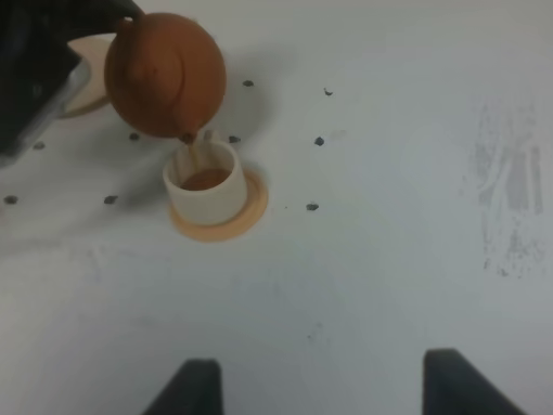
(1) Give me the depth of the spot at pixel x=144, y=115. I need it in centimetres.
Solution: 40.8
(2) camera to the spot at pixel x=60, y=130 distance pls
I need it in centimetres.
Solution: 57.9
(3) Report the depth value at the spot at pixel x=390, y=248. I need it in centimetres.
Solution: 44.6
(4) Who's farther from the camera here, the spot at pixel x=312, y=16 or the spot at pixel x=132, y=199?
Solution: spot at pixel x=312, y=16
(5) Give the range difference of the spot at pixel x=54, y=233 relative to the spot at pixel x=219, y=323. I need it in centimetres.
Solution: 7.4
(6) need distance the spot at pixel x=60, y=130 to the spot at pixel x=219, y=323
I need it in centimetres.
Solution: 25.9
